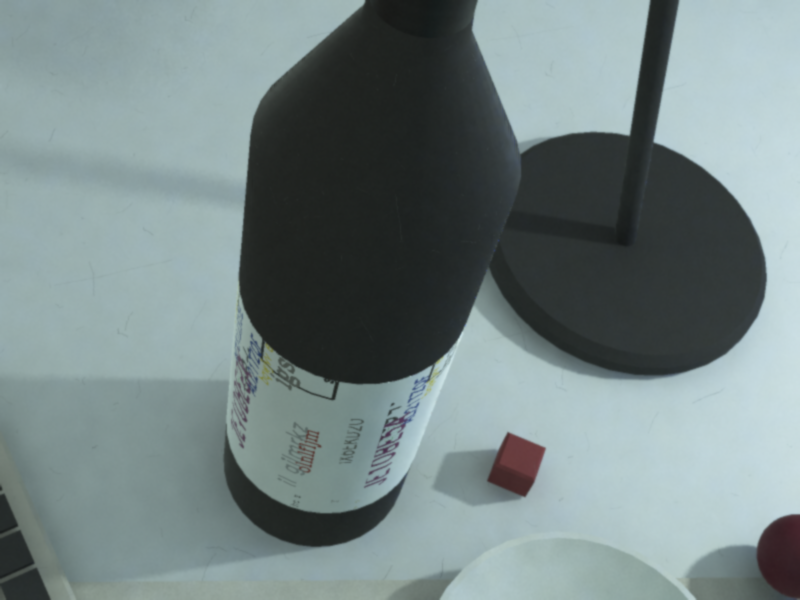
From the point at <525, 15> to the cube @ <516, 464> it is 0.34 metres.
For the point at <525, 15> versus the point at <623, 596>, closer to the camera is the point at <623, 596>.
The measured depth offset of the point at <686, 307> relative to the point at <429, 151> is 0.30 metres.
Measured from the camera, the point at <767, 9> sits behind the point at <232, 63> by 0.11 metres.
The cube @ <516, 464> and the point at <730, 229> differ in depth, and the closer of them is the cube @ <516, 464>.
